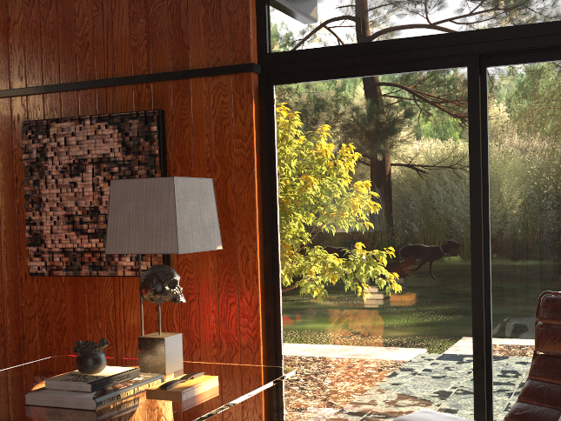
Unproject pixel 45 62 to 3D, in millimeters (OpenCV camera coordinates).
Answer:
(-1305, -824, 4438)

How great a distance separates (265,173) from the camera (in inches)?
155

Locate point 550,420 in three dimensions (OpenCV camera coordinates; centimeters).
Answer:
(98, 76, 272)

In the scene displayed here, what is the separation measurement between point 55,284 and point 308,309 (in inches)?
60.0

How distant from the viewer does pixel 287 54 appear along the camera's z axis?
388 centimetres

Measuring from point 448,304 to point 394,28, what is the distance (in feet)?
4.35

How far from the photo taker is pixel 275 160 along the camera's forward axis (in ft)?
12.9

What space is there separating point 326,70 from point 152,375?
1805mm

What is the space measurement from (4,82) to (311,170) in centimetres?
195

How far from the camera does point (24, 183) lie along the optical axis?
14.5 ft

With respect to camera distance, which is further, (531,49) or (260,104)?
(260,104)

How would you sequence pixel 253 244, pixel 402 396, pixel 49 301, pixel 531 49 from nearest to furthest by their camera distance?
pixel 531 49 → pixel 402 396 → pixel 253 244 → pixel 49 301

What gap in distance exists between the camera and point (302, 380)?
3.88 metres

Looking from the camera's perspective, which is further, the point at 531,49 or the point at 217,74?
the point at 217,74

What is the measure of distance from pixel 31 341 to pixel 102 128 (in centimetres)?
133

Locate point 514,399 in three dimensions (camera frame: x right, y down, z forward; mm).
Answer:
(1082, 875, 3476)

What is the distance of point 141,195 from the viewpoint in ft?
9.25

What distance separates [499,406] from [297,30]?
2.06 metres

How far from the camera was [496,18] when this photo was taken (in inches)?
136

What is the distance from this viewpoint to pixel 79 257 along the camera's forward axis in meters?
4.27

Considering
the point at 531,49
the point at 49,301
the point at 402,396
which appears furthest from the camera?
the point at 49,301

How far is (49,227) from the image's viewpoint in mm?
4359
